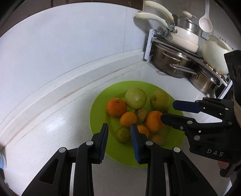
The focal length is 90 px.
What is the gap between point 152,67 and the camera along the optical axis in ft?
1.240

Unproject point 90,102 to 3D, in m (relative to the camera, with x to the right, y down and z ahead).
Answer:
(-0.076, 0.002, 0.231)

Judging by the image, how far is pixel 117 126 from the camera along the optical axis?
186 millimetres

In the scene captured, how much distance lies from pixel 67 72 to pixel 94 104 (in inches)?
4.78

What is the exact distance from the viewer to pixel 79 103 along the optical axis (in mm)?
228

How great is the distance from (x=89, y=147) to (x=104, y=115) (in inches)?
4.92

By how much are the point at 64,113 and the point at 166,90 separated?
1.022 ft

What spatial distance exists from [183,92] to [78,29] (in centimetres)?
38.7

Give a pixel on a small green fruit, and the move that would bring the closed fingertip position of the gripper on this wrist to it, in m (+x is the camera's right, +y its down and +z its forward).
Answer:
(123, 134), offset (0.006, 0.022, 0.029)

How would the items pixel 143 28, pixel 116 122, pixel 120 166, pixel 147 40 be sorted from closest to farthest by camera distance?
pixel 120 166 → pixel 116 122 → pixel 143 28 → pixel 147 40

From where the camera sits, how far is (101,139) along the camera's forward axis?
8.2 cm

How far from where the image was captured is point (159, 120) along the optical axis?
0.511ft

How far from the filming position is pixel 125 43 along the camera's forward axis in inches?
11.58

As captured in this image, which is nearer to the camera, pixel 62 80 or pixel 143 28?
pixel 62 80

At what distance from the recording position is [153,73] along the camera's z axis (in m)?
0.347

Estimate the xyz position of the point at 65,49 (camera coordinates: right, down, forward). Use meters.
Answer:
(-0.131, -0.129, 0.170)

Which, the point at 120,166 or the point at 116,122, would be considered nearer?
the point at 120,166

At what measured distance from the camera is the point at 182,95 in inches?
10.69
